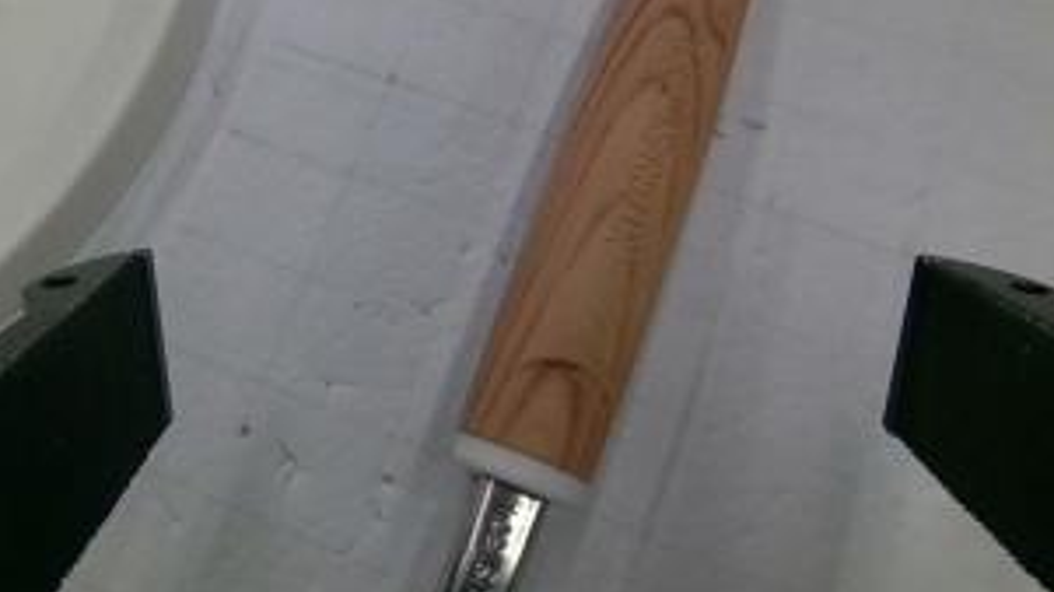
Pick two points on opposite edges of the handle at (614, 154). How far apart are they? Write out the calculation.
True span ≈ 2.1 cm
Opposite edges: (564, 137), (693, 181)
Apparent span = √((693 - 564)² + (181 - 137)²) = 136 px
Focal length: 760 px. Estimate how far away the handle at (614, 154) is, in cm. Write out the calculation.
Depth = focal length · true span / apparent span = 760 · 2.1 / 136 = 11.7 cm
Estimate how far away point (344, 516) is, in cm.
12.1
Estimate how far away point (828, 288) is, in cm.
12.8
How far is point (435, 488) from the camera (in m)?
0.121
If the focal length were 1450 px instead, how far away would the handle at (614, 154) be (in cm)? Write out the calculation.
Depth = focal length · true span / apparent span = 1450 · 2.1 / 136 = 22.4 cm
